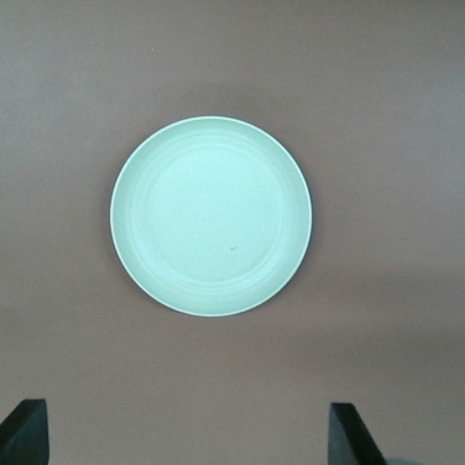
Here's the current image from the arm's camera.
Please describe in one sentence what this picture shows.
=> The picture shows a round, pale mint-green plate on a plain brownish-grey surface, with two dark gripper fingers visible at the bottom edge.
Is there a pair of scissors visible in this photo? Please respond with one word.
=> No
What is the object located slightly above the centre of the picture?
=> It is a round, pale green plate.
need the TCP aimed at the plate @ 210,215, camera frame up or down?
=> Up
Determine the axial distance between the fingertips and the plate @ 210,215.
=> 40.0 centimetres
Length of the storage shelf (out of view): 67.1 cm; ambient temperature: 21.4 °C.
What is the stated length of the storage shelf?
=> 67.1 cm
